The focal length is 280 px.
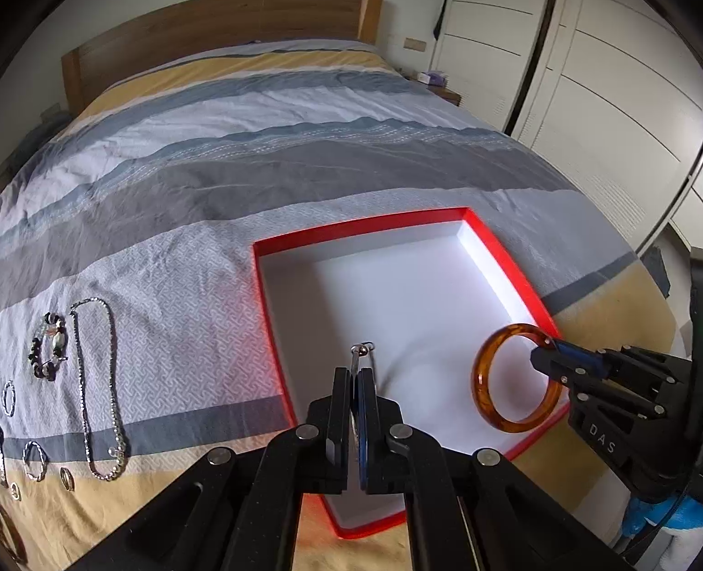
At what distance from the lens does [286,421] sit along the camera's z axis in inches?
6.31

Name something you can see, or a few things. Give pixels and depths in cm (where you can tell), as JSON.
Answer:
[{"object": "wooden headboard", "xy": [219, 34]}, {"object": "striped duvet", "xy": [219, 175], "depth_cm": 31.3}]

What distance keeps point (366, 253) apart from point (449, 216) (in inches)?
3.51

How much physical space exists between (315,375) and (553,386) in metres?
0.17

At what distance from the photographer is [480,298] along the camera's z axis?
9.43 inches

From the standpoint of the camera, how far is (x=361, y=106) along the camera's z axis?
54.9cm

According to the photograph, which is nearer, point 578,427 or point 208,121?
point 578,427

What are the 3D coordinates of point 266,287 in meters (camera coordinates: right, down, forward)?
(-0.068, 0.001, 0.218)

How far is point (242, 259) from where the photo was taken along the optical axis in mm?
234

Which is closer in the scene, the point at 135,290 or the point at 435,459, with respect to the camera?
the point at 435,459

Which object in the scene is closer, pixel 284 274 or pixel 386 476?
pixel 386 476

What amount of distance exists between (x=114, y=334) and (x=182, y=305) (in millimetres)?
71

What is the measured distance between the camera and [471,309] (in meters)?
0.23

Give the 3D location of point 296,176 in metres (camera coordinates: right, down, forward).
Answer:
(-0.067, -0.133, 0.321)

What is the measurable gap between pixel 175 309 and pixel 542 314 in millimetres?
299

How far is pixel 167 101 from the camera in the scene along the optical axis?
60.8cm

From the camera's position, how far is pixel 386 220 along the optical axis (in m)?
0.23

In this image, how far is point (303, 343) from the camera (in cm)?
19.7
